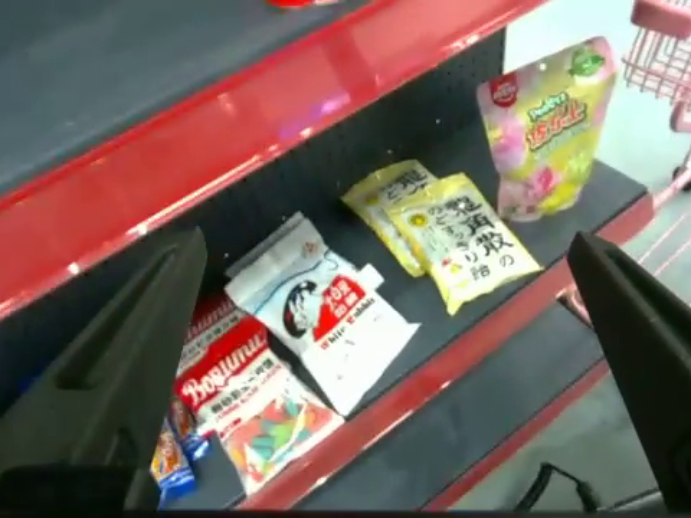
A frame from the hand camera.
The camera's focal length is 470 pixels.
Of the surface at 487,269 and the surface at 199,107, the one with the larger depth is the surface at 487,269.
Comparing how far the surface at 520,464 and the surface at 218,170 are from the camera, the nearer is the surface at 218,170.
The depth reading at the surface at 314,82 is 22 centimetres.
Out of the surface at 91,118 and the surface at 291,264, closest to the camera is the surface at 91,118.
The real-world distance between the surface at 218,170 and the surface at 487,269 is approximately 45 centimetres.
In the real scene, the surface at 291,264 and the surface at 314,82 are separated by 41 centimetres, point to point.
